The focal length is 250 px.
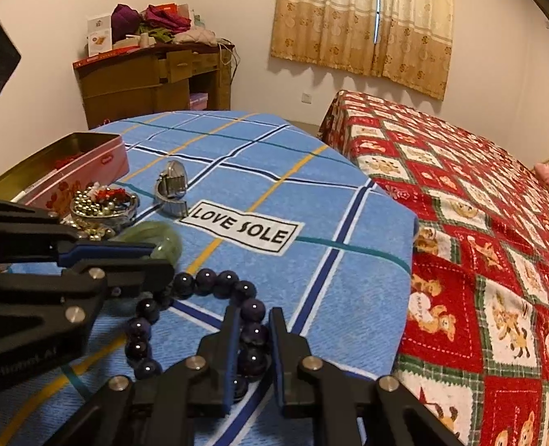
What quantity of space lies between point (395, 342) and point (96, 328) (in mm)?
164

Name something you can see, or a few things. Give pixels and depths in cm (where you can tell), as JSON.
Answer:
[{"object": "dark purple bead bracelet", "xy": [193, 285]}, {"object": "wooden cabinet", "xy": [156, 82], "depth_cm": 97.9}]

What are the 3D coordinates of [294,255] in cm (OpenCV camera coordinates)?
(1.3, 2.0, 15.7)

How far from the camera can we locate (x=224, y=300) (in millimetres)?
133

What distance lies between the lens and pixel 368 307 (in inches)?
4.81

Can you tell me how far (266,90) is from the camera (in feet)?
6.573

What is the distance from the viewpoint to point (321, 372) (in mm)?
69

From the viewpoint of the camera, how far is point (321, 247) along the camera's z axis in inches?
6.25

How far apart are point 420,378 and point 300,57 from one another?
215.6 cm

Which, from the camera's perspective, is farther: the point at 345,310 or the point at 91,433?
the point at 345,310

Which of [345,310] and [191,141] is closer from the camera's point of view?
[345,310]

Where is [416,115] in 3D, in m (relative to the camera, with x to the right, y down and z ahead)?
(0.636, -0.490, 0.920)

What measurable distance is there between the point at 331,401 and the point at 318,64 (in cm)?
216.9

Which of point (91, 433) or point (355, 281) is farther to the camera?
point (355, 281)

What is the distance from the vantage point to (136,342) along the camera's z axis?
9.7cm

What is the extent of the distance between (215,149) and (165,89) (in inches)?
41.61

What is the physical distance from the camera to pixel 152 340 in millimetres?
108

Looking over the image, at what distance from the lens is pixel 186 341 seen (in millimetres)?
109
